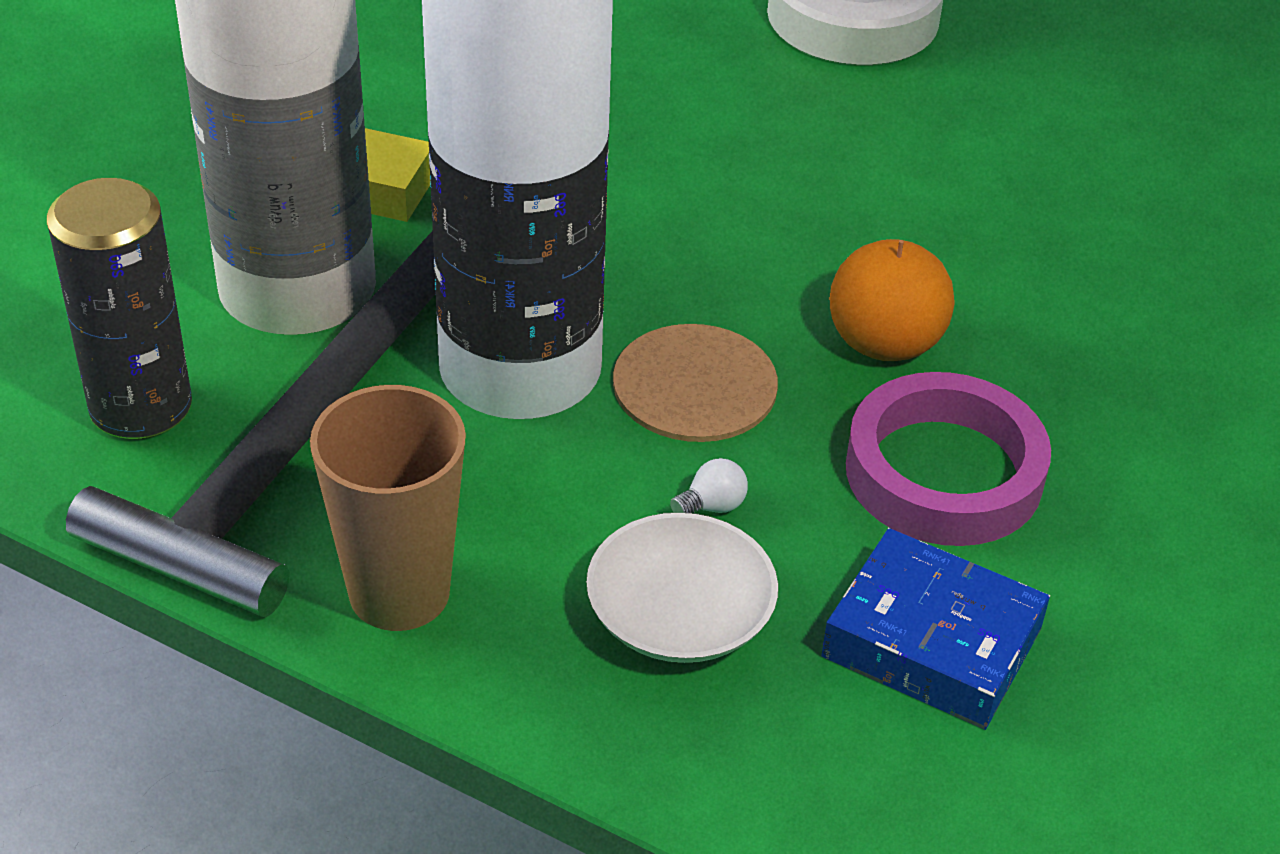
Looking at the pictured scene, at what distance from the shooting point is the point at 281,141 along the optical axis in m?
1.00

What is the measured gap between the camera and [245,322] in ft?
3.60

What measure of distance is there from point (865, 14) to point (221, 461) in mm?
522

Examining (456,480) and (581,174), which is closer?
(456,480)

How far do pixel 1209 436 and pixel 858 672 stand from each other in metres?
0.26

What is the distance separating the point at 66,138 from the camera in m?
1.21

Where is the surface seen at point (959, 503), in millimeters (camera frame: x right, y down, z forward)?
(158, 38, 986)

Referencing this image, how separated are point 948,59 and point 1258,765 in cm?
56.6

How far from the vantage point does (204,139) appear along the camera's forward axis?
102.0 cm

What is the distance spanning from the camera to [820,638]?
0.95m

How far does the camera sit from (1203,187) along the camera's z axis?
121.7 centimetres

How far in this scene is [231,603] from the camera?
3.097ft

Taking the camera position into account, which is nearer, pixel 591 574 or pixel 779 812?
pixel 779 812

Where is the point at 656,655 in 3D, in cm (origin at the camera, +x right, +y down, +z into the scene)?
(0.8, 10.5, 91.5)

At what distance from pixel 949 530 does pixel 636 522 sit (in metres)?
0.16

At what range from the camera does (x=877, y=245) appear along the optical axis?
42.22 inches

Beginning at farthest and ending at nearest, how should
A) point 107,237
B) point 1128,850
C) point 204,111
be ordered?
point 204,111 > point 107,237 > point 1128,850
